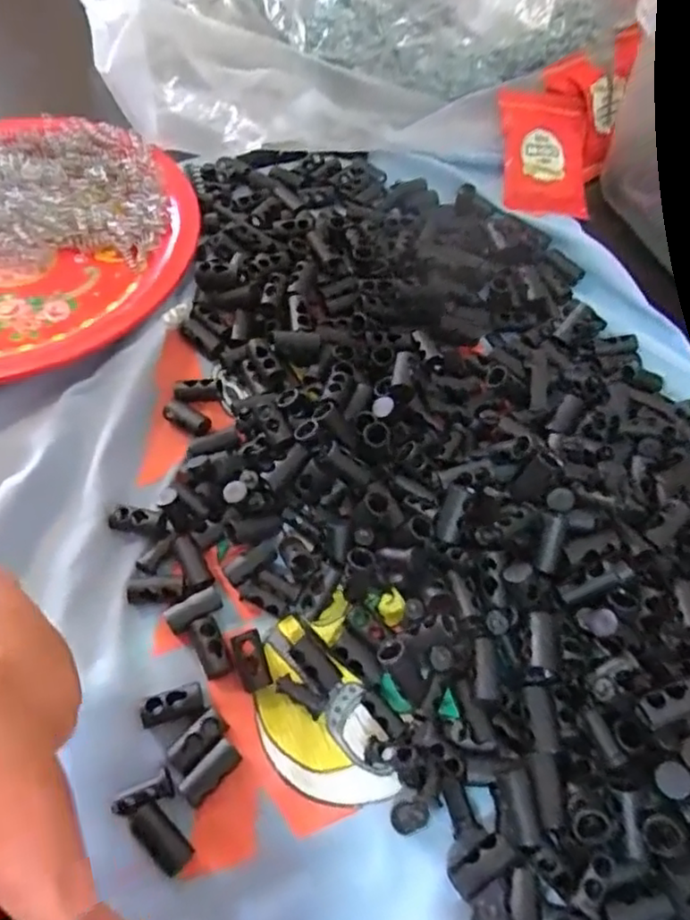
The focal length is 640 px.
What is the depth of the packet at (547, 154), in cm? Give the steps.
Edges: (540, 91), (544, 215)
Actual span ≈ 6.2 cm
Span in pixels = √((544 − 540)² + (215 − 91)²) = 124 px
Depth = focal length × actual span ÷ span in pixels = 640 × 6.2 ÷ 124 = 32.0 cm
